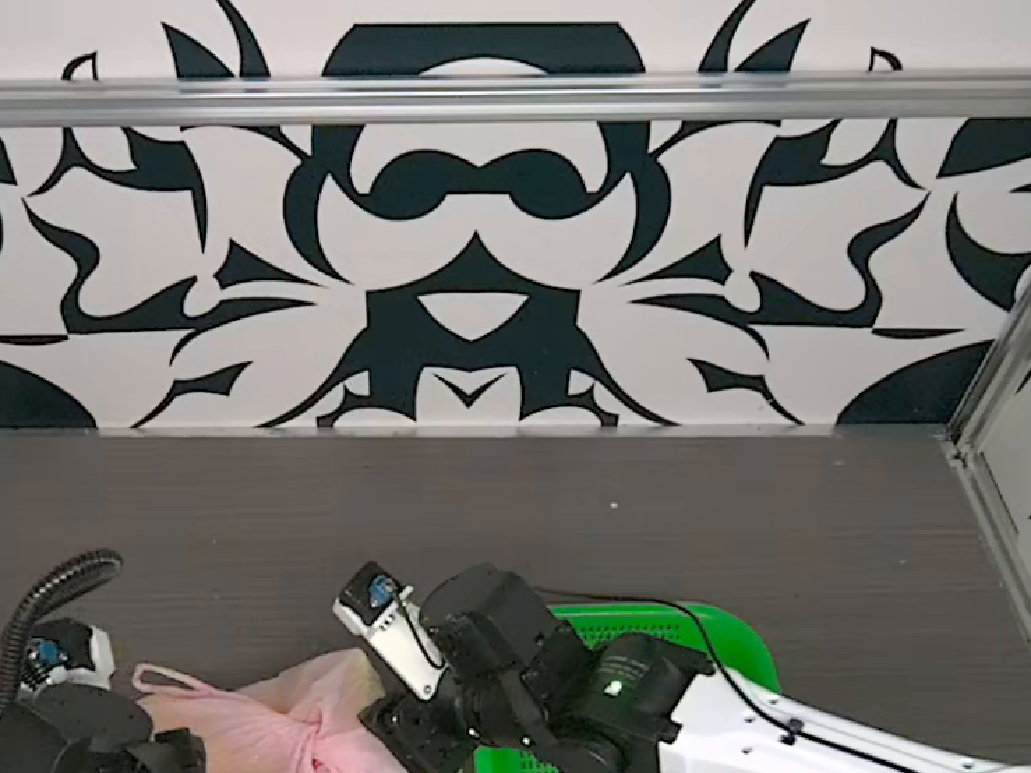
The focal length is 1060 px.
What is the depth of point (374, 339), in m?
1.194
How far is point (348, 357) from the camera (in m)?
1.207
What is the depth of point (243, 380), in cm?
123.3
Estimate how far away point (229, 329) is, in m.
1.183
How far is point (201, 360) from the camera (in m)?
1.210
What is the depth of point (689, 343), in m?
1.204
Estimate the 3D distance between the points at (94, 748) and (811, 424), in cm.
105.3
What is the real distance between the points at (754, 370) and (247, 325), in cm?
58.9
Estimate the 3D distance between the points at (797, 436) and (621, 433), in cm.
21.4
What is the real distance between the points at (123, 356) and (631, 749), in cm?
85.6
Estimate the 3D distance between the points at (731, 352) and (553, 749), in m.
0.768
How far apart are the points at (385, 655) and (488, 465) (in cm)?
56.1
